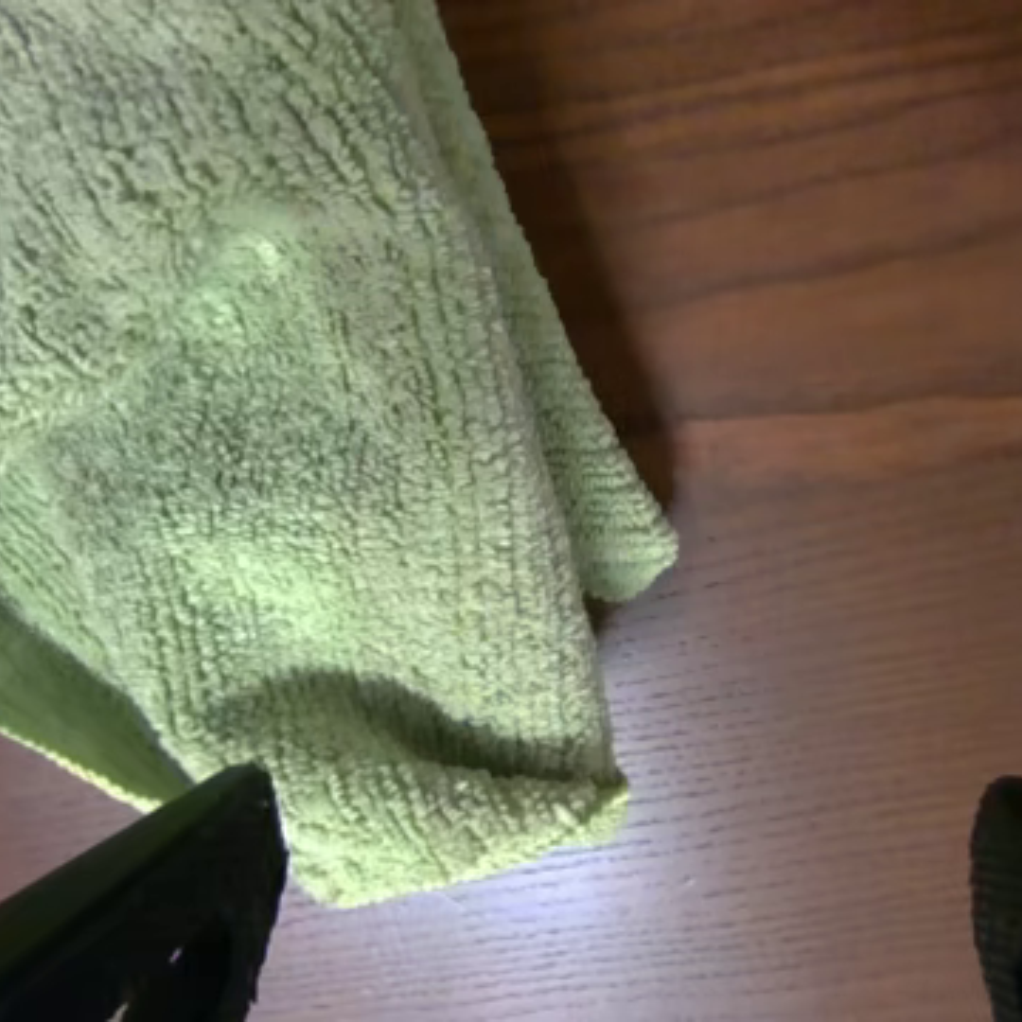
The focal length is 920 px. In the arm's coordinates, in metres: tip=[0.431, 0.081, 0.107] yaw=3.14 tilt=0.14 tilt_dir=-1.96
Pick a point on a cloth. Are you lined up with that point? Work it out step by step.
Cloth: pixel (168, 452)
Going straight down, the gripper lands at: (596, 544)
Gap right in the picture: about -0.075 m
Gap up in the picture: about 0.023 m
Picture right, in the arm's axes = (cos(yaw), sin(yaw)) = (cos(3.14), sin(3.14)) = (-1.000, 0.002)
Picture up, in the arm's axes = (-sin(yaw), cos(yaw)) = (-0.002, -1.000)
Move = gap right * picture right + gap up * picture up = -0.075 * (-1.000, 0.002) + 0.023 * (-0.002, -1.000) = (0.075, -0.023) m
New position = tip + move = (0.431, 0.081) + (0.075, -0.023) = (0.506, 0.058) m
Distance to move = sqrt(0.075^2 + (-0.023)^2) = 0.078 m
Lined up (within 0.02 m)? 0.078 >= 0.02, so no
